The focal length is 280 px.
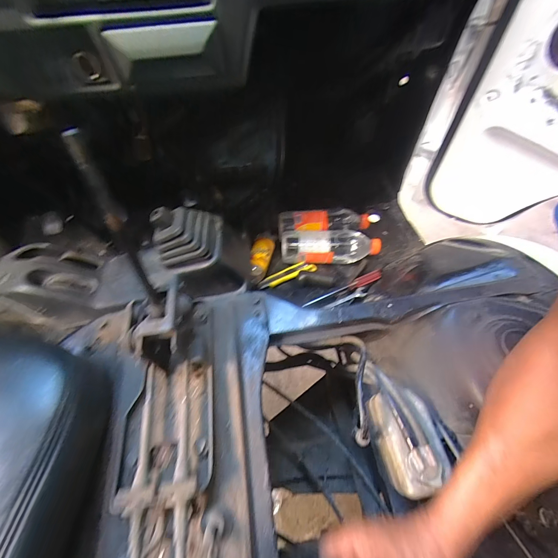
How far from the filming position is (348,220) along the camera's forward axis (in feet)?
2.471

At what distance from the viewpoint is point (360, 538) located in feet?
0.940

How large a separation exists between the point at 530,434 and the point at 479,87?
2.298ft

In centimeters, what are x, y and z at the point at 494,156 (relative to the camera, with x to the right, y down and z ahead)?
(53.9, -30.7, 69.3)

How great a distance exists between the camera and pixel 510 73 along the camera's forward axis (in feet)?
1.883

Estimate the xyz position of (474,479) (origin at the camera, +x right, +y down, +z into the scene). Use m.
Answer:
(0.196, 0.201, 0.278)

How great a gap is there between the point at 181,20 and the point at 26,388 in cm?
42.2

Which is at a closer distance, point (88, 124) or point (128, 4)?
point (128, 4)

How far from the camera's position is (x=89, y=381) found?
0.326m

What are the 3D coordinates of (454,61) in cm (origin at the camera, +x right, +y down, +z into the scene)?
(38.8, -48.2, 61.2)

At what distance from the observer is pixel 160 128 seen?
0.552 m

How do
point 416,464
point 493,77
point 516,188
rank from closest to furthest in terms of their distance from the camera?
point 416,464, point 493,77, point 516,188

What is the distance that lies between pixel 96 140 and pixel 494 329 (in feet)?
2.554

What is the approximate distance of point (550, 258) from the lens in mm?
504

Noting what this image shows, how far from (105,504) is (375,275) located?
60.7 cm

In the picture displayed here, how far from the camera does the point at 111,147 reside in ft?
1.939

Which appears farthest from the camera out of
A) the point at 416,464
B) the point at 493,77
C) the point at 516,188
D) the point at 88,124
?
the point at 516,188

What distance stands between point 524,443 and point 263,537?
27.1cm

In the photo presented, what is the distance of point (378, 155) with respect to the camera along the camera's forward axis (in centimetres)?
89.7

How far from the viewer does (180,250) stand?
490 mm

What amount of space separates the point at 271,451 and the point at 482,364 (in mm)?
466

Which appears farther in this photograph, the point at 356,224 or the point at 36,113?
the point at 356,224

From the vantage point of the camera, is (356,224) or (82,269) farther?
(356,224)
